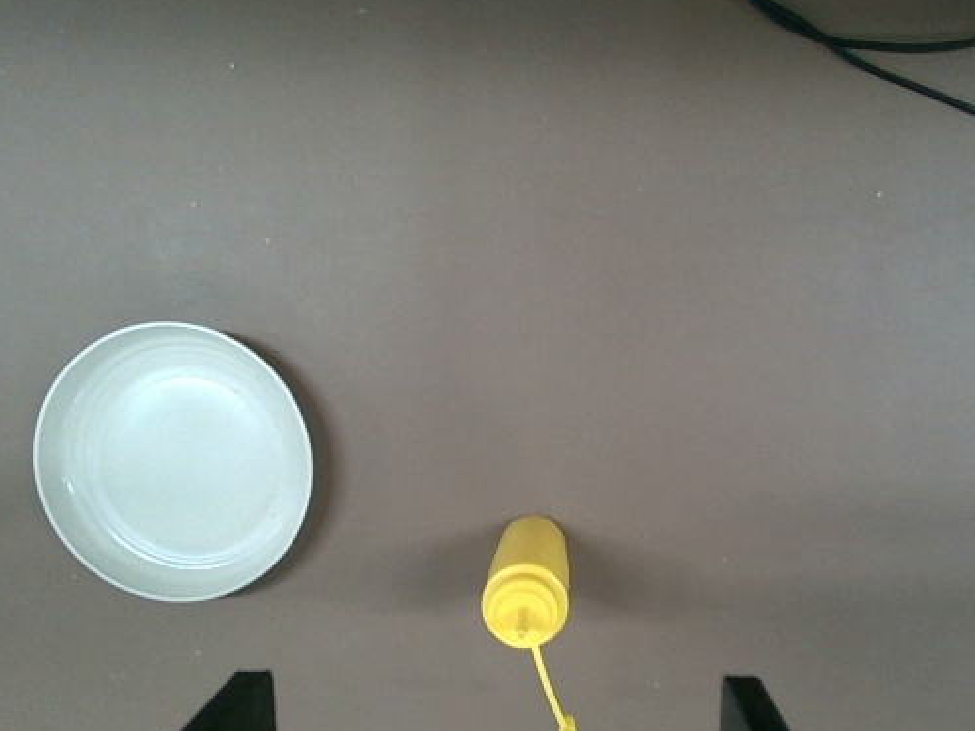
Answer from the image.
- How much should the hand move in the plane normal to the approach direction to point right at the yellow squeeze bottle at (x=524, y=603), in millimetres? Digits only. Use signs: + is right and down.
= (-3, 71)
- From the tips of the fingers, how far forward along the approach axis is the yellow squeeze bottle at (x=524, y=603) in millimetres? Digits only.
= 242
